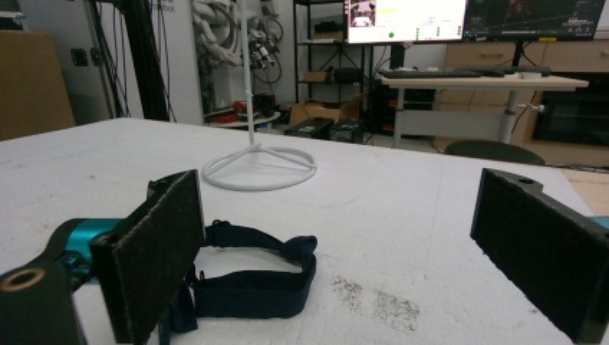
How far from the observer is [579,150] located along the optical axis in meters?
2.099

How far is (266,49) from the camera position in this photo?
10.721 ft

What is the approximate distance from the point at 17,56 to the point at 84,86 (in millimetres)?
534

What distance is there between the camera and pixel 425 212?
0.897 ft

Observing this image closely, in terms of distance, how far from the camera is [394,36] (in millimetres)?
1649

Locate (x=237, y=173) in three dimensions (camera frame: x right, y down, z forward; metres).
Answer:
(-0.078, 0.002, 0.366)

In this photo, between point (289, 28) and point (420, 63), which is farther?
point (289, 28)

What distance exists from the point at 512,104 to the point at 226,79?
98.64 inches

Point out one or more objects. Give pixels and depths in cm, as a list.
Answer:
- strap (252,276): 17.6 cm

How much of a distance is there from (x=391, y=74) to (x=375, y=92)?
121.9 cm

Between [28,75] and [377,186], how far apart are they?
208.6cm

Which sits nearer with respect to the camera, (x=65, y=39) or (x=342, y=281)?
(x=342, y=281)

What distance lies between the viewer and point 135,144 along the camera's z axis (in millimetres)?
490

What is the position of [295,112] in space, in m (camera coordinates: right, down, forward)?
(-0.084, -0.546, 2.895)

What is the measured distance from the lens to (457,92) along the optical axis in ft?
7.685

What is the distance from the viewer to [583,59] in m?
1.662

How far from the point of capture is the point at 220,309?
0.165 m
